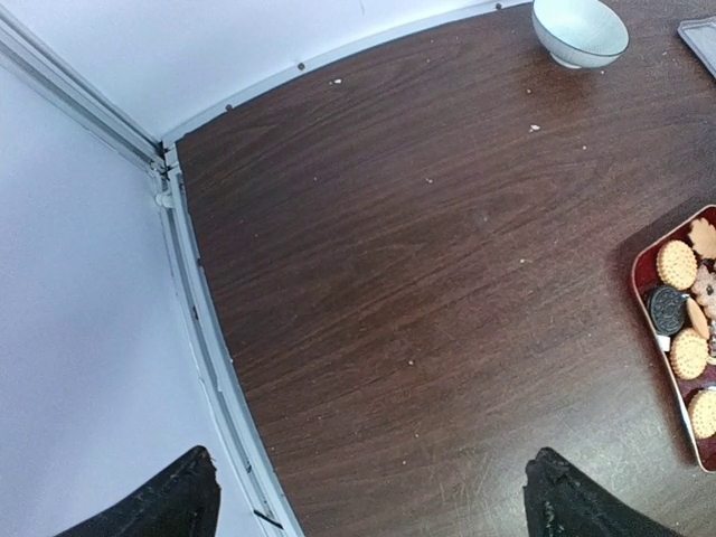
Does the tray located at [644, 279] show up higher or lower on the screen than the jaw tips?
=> higher
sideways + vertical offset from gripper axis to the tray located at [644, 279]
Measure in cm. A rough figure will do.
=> right 26 cm, down 3 cm
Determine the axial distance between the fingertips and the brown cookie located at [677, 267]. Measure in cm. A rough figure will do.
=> ~19 cm
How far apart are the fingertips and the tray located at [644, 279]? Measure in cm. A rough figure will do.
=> ~33 cm
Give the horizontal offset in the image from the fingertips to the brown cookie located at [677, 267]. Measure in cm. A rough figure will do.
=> right 29 cm
